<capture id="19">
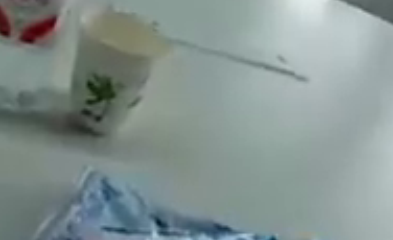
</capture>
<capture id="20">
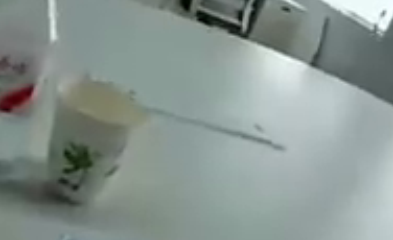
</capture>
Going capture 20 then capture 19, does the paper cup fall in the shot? no
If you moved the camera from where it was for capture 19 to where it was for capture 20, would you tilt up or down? up
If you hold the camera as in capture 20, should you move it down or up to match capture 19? down
